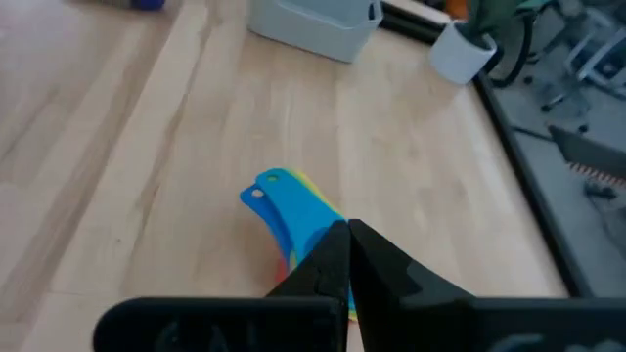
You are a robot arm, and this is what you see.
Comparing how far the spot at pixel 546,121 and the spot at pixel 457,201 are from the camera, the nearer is the spot at pixel 457,201.
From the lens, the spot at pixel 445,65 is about 57.8 cm away.
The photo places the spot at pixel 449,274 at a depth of 34.7 cm.
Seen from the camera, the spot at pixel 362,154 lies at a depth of 40.4 cm.
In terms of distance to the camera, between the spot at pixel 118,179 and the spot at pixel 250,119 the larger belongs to the spot at pixel 250,119.
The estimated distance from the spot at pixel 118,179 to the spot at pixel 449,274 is 34.6 cm.
